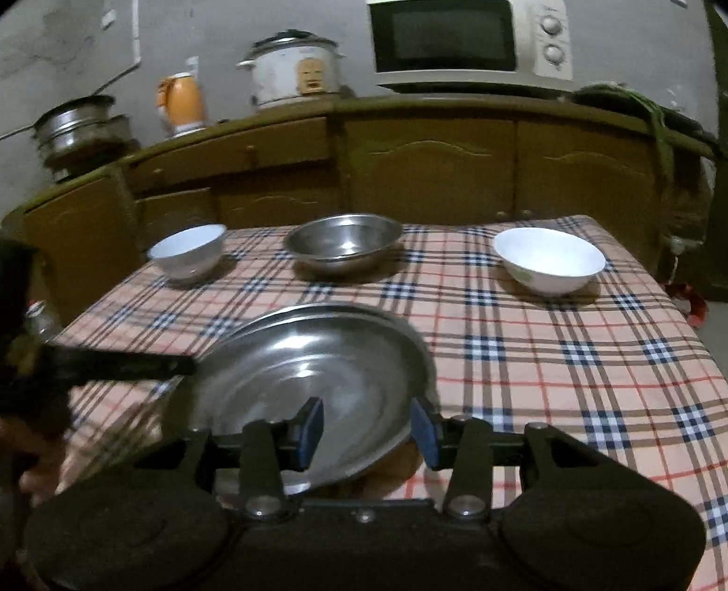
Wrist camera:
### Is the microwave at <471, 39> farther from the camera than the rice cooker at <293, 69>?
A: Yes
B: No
B

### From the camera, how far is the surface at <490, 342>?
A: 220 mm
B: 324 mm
B

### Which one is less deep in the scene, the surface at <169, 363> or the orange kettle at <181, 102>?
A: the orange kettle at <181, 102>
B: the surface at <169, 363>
B

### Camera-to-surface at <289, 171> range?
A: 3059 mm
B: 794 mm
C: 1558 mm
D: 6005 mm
B

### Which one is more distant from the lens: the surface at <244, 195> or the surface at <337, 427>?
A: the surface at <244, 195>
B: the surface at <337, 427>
A

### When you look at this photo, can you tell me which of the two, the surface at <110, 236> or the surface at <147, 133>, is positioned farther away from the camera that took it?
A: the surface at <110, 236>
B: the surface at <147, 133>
B

